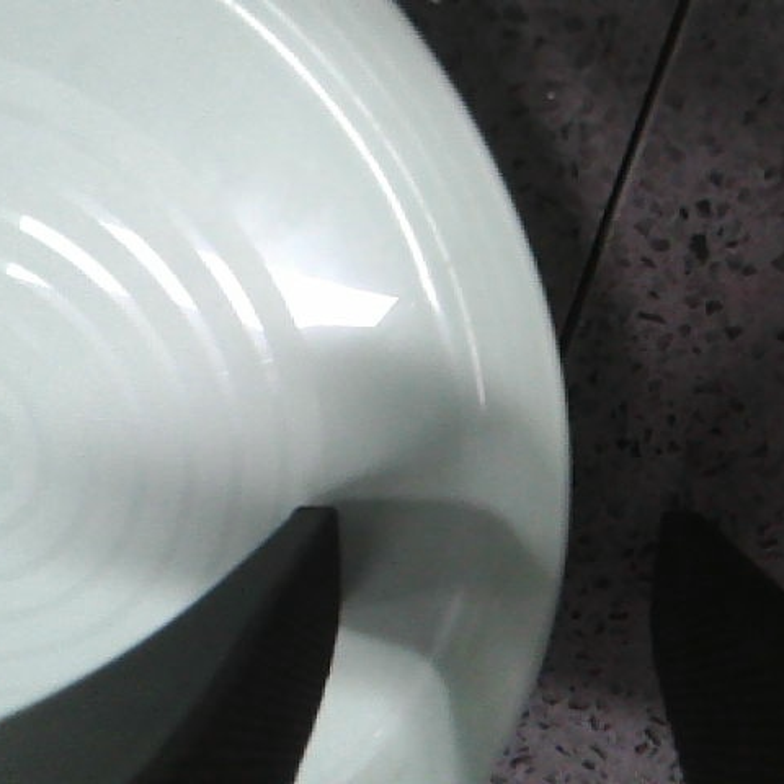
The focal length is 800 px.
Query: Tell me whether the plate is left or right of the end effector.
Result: left
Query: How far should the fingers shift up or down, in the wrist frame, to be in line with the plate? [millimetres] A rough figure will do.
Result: up by 41
